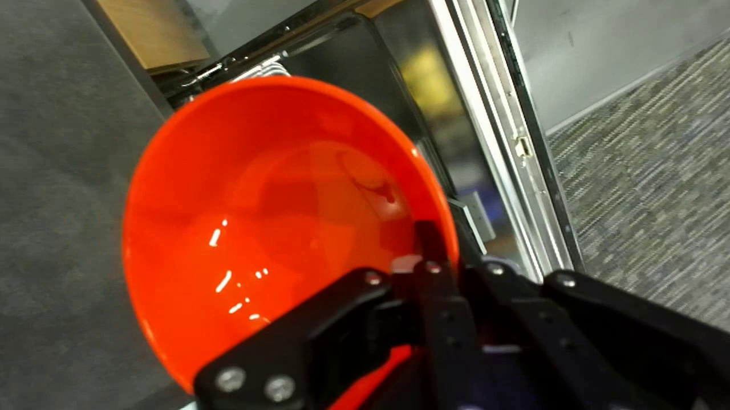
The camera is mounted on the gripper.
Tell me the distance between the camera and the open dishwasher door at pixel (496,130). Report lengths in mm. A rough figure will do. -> Around 559 millimetres.
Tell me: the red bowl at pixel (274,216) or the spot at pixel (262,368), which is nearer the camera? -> The spot at pixel (262,368).
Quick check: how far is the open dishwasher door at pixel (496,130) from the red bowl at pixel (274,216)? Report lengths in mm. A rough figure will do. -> Around 432 millimetres.
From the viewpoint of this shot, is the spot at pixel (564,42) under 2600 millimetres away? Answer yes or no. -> Yes.
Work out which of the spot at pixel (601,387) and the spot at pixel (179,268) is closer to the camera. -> The spot at pixel (601,387).
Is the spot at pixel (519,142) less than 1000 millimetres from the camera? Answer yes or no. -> Yes.
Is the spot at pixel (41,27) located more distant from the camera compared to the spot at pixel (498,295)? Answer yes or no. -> Yes.
